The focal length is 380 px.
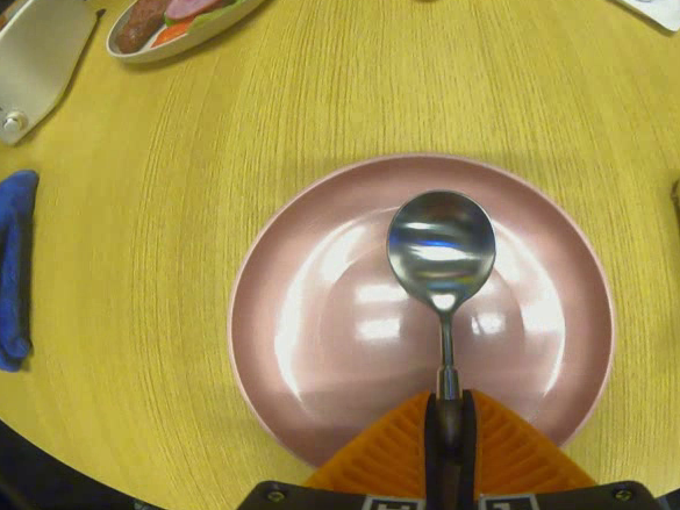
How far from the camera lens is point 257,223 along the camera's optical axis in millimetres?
235

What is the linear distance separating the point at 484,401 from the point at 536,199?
120 mm

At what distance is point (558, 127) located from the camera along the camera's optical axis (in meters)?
0.213

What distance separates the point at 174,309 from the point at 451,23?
1.039 feet

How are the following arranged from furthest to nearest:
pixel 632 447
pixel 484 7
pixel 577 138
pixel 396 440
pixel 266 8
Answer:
pixel 266 8 > pixel 484 7 > pixel 577 138 > pixel 632 447 > pixel 396 440

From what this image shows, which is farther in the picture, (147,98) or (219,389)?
(147,98)

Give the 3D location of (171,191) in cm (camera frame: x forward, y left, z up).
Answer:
(25.5, 12.5, 5.0)

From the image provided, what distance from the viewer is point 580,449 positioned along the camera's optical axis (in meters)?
0.167

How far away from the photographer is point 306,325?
20.9cm

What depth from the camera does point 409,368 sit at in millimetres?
191

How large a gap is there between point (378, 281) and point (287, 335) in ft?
0.201

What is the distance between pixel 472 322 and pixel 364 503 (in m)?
0.143

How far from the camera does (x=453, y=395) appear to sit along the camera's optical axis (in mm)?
128

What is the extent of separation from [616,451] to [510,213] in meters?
0.188

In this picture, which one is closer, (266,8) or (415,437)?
(415,437)

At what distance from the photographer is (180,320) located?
235mm

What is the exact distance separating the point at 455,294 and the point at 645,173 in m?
0.189

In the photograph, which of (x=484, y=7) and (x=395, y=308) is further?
(x=484, y=7)

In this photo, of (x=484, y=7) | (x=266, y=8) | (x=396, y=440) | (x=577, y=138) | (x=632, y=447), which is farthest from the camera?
(x=266, y=8)

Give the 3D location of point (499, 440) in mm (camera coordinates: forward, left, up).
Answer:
(96, -44, -66)

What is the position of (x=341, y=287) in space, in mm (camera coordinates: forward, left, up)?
(210, 0, -20)

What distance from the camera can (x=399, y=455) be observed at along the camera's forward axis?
0.319 ft

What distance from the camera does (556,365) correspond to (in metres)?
0.174
